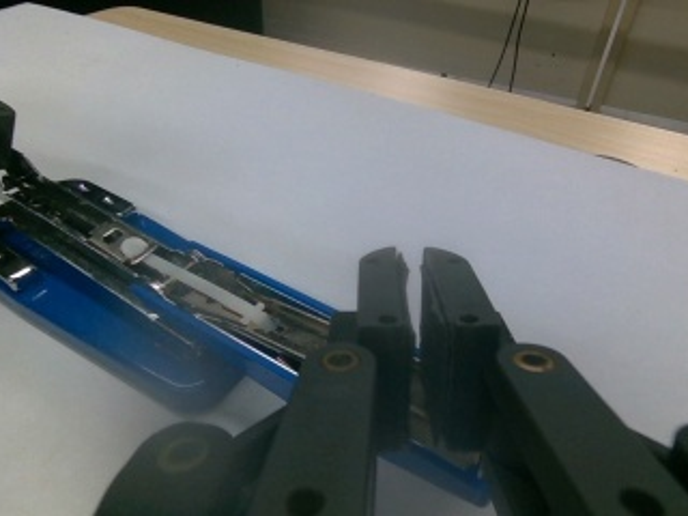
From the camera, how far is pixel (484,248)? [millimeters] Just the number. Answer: 195
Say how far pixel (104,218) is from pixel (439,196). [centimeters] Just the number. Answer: 14.1
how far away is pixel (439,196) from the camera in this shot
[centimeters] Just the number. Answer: 22.2
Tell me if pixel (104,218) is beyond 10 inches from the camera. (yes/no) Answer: no
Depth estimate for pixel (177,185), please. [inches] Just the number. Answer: 9.3
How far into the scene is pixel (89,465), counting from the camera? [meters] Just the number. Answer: 0.135
